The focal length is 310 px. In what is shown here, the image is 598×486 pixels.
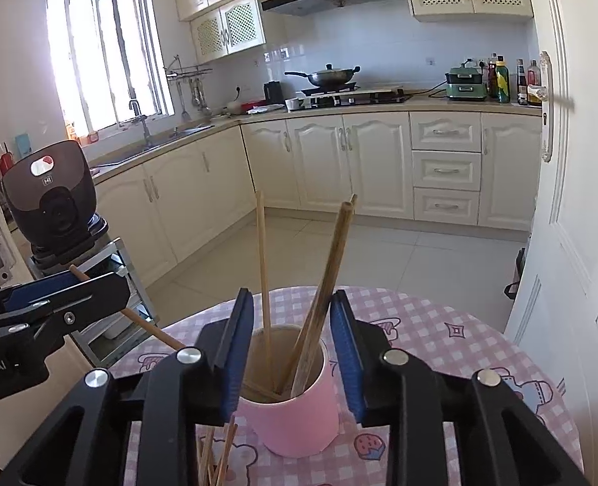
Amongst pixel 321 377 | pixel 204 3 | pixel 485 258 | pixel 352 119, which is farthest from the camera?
pixel 204 3

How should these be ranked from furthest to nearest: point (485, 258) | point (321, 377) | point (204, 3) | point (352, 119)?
1. point (204, 3)
2. point (352, 119)
3. point (485, 258)
4. point (321, 377)

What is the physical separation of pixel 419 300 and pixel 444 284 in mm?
1135

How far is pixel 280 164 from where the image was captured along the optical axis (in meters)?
2.112

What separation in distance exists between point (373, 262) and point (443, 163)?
0.666 m

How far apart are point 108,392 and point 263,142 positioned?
2.160 meters

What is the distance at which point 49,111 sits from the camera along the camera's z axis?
134.9 cm

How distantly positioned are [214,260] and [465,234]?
1556mm

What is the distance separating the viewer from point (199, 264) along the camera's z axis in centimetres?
193.2

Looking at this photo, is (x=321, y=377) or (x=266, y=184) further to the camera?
(x=266, y=184)

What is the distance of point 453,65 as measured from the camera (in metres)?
1.629

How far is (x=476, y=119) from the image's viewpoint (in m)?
1.324

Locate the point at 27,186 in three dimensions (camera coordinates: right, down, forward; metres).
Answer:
(-0.704, -0.130, 0.572)

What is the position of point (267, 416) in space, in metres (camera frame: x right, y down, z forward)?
(-0.021, 0.121, 0.193)

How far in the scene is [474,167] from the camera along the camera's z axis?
1459mm

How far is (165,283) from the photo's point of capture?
5.778 ft

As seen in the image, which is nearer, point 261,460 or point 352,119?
point 261,460

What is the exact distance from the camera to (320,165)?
1.964 metres

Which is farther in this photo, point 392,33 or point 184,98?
point 184,98

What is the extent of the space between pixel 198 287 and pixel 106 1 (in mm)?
2265

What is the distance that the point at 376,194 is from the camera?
1873 mm

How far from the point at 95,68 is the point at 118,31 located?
375 millimetres

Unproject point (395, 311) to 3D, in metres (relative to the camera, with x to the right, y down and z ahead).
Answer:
(0.123, 0.088, 0.381)
